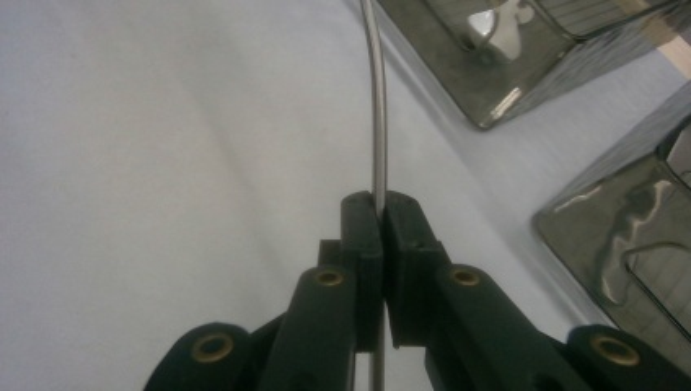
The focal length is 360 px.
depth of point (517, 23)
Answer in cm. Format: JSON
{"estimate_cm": 16.9}
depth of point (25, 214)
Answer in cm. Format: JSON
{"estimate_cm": 15.0}
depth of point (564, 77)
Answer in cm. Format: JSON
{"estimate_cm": 20.5}
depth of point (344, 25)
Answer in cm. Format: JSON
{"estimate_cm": 23.5}
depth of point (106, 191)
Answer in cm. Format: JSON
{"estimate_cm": 16.0}
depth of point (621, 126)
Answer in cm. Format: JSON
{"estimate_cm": 25.7}
